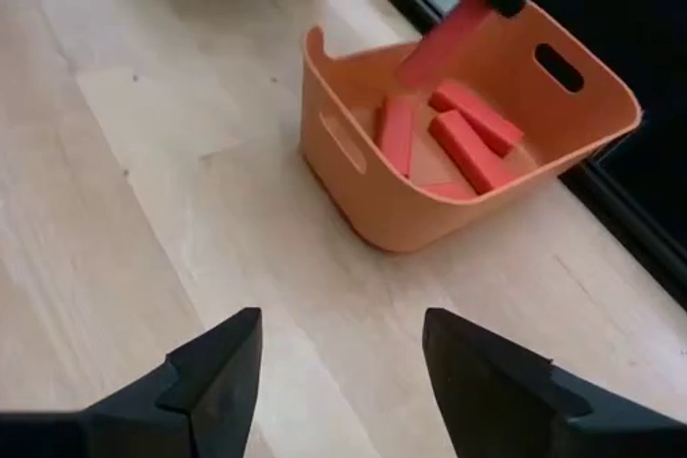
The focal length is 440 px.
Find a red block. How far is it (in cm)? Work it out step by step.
Location: (479, 163)
Opposite edges: (455, 163), (482, 141)
Span in the image = sqrt((482 - 455)**2 + (163 - 141)**2) = 35 px
Actual span ~ 2.7 cm
Distance = focal length * actual span / span in the image = 440 * 2.7 / 35 = 33.9 cm
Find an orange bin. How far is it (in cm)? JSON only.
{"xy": [581, 113], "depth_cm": 31.2}
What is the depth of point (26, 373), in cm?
20.7
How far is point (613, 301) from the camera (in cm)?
30.0
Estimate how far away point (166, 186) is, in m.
0.273
